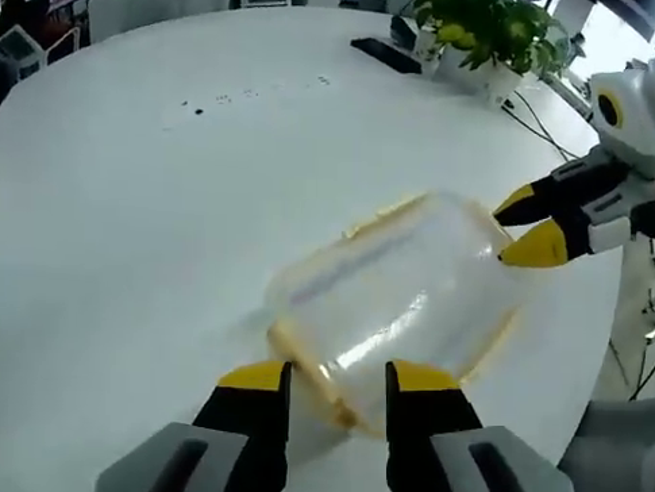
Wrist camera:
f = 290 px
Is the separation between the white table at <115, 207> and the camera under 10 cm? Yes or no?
no
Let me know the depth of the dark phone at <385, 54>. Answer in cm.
51.7 cm
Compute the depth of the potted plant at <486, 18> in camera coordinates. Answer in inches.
14.1 in
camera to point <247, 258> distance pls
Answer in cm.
22.4 cm
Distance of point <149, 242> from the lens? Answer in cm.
21.1 cm
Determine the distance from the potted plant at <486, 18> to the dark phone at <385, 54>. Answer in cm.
24.5 cm
